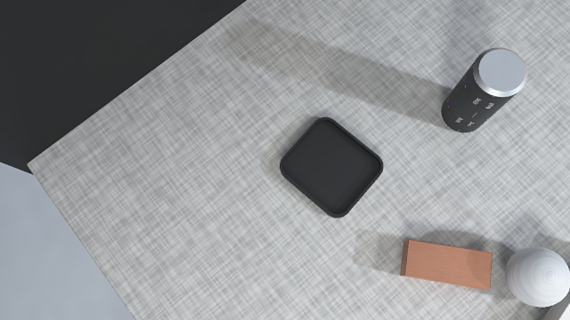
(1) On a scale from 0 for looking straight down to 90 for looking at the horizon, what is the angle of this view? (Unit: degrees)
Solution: 14
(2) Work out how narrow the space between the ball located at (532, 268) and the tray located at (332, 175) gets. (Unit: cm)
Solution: 16.9
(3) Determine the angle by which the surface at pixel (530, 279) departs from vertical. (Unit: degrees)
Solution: 53
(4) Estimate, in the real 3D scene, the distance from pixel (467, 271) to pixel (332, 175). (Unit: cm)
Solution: 18.6
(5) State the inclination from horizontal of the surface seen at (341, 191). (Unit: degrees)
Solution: 0
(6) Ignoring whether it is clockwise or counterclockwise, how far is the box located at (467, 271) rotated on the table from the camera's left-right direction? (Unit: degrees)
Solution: 9
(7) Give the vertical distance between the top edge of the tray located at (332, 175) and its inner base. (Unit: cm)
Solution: 0.9
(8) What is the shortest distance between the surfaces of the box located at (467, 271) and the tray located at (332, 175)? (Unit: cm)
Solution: 7.1
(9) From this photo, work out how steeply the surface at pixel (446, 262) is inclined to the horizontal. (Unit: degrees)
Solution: 0
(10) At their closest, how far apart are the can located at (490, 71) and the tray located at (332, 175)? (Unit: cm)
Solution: 9.4
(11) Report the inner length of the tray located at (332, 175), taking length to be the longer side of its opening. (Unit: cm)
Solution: 9.7
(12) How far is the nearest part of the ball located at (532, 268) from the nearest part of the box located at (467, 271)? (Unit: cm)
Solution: 1.6
